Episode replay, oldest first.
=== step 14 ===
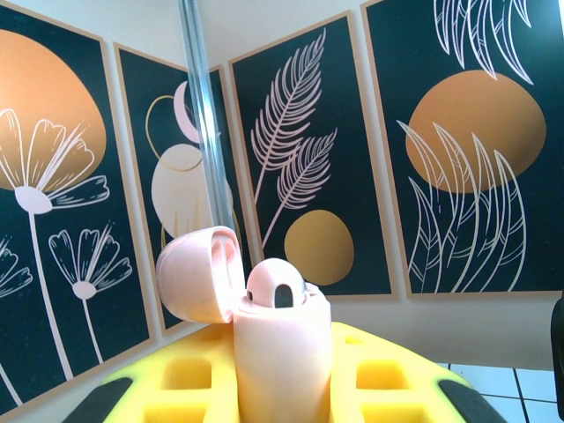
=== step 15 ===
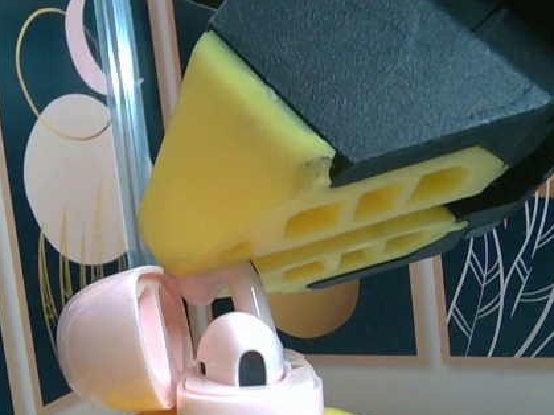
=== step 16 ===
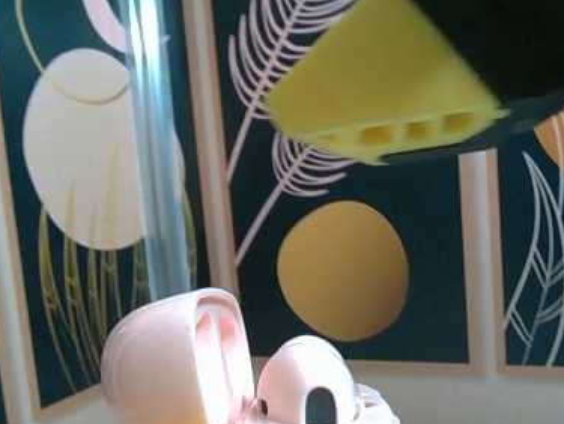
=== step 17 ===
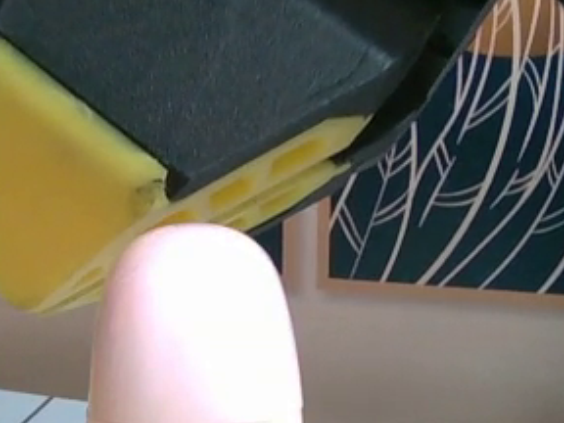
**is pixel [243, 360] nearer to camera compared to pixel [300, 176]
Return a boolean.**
True

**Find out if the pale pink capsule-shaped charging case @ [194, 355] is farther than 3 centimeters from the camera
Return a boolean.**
True

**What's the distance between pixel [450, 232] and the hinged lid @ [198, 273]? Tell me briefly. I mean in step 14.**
It comes to 71.4 centimeters.

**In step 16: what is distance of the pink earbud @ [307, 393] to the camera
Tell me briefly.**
That's 6.7 centimeters.

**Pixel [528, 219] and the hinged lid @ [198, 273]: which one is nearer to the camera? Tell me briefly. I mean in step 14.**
The hinged lid @ [198, 273] is closest.

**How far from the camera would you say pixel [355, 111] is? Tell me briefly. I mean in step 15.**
Maybe 8.2 centimeters.

